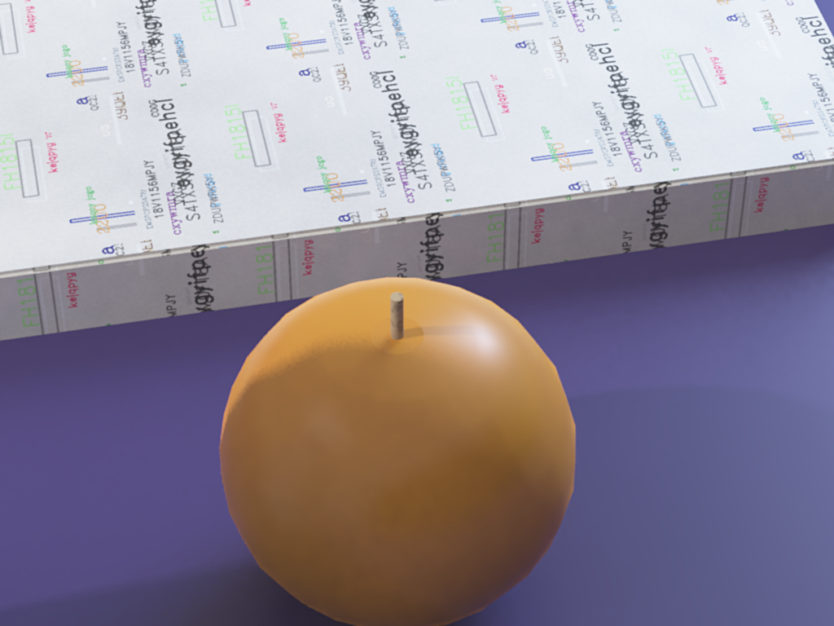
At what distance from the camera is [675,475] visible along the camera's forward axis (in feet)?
1.803

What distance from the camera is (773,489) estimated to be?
547mm

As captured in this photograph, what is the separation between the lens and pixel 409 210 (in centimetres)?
58.1

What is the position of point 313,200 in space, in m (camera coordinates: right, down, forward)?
(-0.024, -0.026, 0.584)

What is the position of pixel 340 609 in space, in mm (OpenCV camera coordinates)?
(-15, 57, 494)

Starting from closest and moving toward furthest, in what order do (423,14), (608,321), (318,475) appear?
(318,475)
(608,321)
(423,14)

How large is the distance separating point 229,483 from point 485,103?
0.489ft

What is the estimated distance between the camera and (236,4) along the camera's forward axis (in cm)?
63.7

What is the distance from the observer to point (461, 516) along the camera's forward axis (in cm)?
47.8

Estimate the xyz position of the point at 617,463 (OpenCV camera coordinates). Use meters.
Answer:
(0.044, 0.033, 0.552)

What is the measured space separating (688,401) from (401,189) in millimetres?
83

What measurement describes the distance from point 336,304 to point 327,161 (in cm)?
10.2

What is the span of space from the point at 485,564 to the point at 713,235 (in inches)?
5.74

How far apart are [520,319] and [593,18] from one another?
3.60 inches

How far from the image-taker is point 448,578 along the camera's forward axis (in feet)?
1.589

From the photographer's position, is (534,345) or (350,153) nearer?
(534,345)

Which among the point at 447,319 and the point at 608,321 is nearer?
the point at 447,319

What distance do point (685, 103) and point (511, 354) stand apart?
5.45 inches

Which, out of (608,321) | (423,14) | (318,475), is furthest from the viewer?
(423,14)

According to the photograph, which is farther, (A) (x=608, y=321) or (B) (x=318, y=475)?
(A) (x=608, y=321)

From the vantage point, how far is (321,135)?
1.970 ft

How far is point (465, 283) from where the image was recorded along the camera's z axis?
593 mm

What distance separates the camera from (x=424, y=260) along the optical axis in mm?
589
